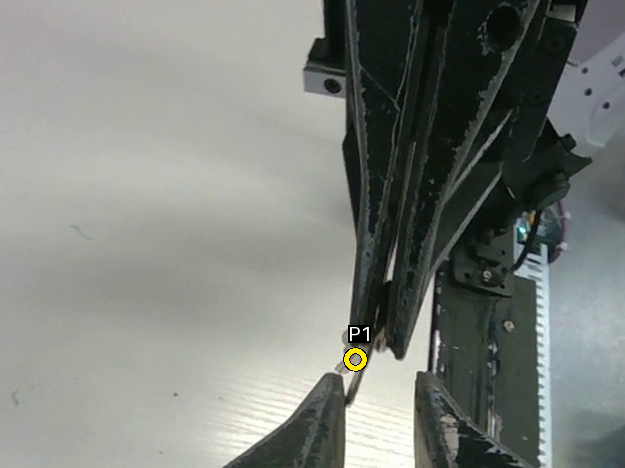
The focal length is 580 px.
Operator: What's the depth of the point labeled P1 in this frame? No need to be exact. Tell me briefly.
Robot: Maybe 15 centimetres.
